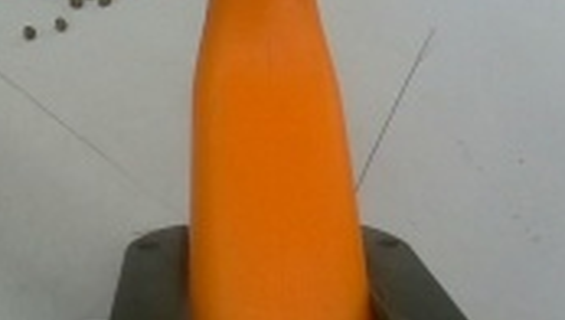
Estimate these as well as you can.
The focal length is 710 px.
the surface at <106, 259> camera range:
203 millimetres
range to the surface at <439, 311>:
84 millimetres
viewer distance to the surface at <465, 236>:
227 millimetres
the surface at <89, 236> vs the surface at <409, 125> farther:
the surface at <409, 125>
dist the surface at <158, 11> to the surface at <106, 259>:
107 millimetres
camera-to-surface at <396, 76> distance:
265 millimetres
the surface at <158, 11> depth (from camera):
268 millimetres
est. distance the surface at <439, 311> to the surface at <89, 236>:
144 millimetres
